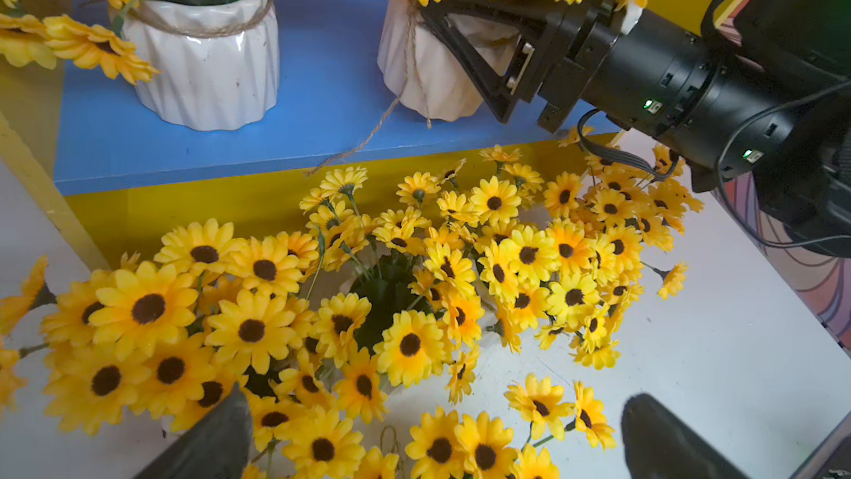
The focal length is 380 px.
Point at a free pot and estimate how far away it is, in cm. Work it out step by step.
Position in the image: (207, 60)
Opposite edges: (196, 6), (216, 130)
Size in the image = √((216 - 196)² + (130 - 6)²) = 126 px
Actual size ≈ 7.5 cm
Distance = focal length · actual size / size in the image = 380 · 7.5 / 126 = 22.6 cm
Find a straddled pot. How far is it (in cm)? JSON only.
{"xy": [418, 66], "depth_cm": 24.6}
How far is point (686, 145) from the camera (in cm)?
22.4
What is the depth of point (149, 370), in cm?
17.3
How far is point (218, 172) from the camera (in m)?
0.245
